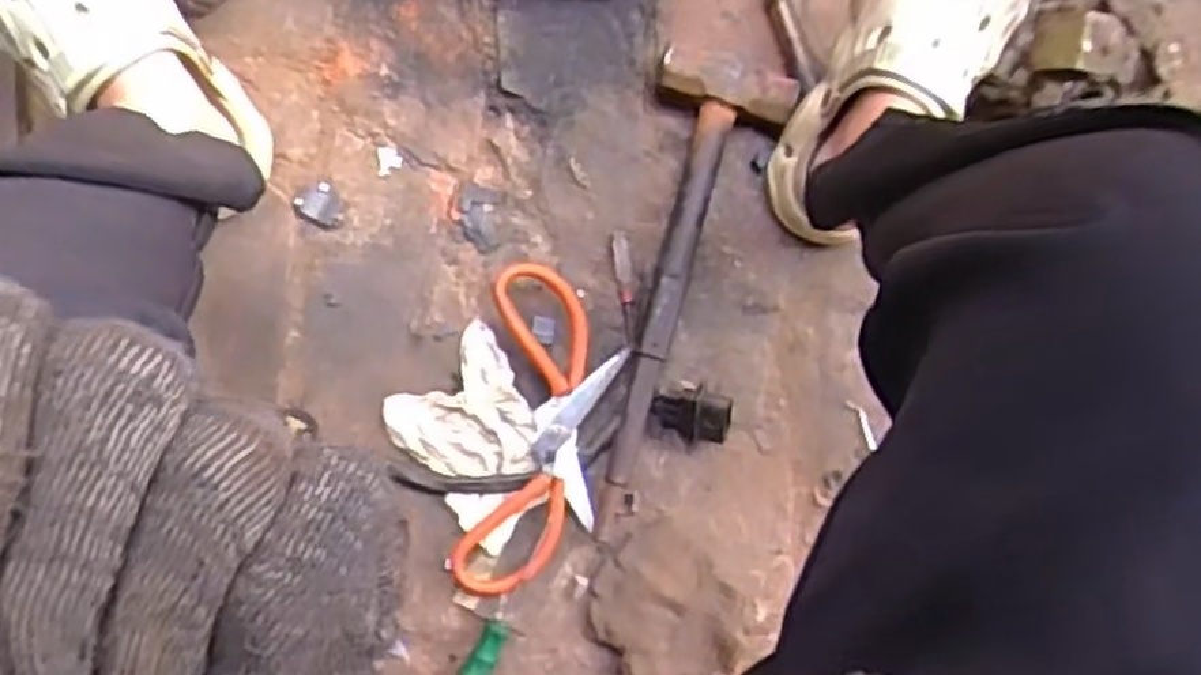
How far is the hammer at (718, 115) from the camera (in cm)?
71.9
